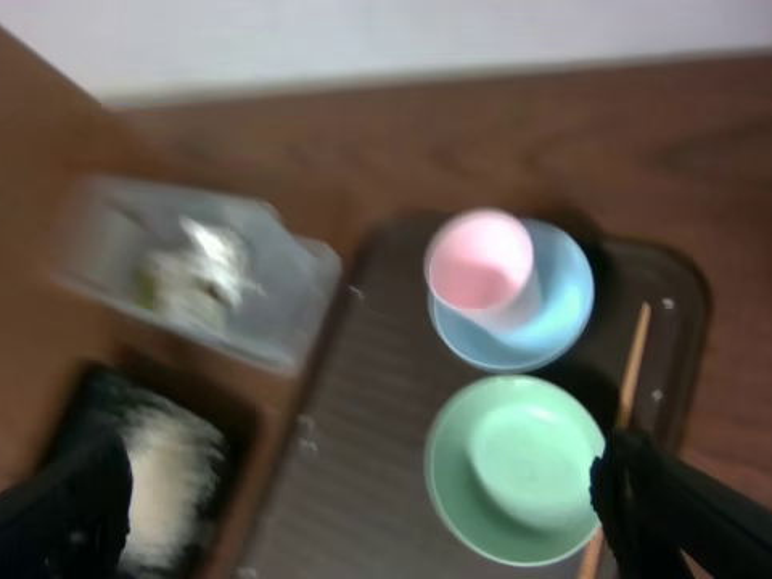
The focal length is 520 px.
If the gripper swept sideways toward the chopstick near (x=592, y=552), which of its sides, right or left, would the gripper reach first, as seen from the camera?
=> left
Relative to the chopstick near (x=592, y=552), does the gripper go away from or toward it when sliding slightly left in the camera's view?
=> away from
